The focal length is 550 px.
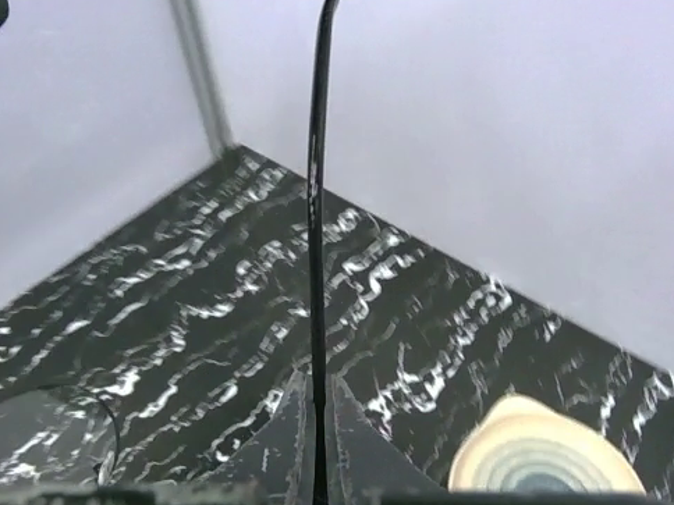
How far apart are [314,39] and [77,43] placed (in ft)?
1.037

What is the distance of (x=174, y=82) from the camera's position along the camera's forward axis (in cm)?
87.1

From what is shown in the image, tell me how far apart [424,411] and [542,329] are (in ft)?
0.577

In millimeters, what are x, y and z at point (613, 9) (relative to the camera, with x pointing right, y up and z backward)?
(218, 192, -444)

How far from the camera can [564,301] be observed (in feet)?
2.157

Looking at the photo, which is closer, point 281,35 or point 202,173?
point 281,35

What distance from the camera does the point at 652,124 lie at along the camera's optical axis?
1.580 feet

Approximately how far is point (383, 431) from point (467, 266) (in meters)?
0.634

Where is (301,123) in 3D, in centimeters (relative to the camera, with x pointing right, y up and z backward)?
(-5.3, 19.1, -82.2)

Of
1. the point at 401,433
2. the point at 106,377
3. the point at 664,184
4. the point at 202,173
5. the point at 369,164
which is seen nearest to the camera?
the point at 401,433

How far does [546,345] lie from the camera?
620 millimetres

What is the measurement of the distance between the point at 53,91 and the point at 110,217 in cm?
22.0

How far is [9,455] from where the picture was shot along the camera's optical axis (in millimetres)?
572

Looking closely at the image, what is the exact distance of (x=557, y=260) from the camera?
2.166ft

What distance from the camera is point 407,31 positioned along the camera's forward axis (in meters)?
0.586

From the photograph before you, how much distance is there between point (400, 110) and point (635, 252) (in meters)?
0.308

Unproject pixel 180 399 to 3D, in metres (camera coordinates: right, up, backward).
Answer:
(-0.177, -0.167, -0.603)

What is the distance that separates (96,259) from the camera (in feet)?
2.440

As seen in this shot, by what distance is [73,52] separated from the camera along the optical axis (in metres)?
0.725

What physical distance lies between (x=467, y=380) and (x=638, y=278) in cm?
21.6

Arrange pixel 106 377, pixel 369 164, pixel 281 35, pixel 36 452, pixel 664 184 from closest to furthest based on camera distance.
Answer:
pixel 664 184 → pixel 36 452 → pixel 106 377 → pixel 281 35 → pixel 369 164

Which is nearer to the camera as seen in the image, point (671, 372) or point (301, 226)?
point (671, 372)

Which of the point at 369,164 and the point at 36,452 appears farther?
the point at 369,164
